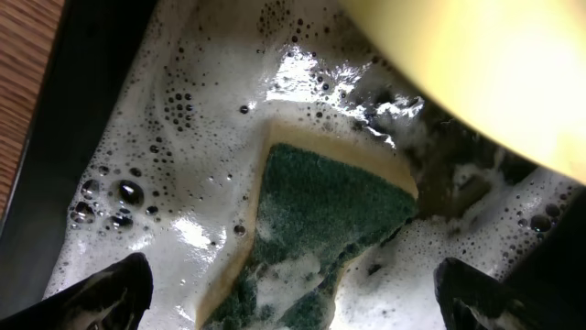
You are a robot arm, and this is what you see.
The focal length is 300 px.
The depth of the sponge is 3.8 inches.
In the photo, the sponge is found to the right of the gripper.
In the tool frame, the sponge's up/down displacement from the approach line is 0.7 inches up.
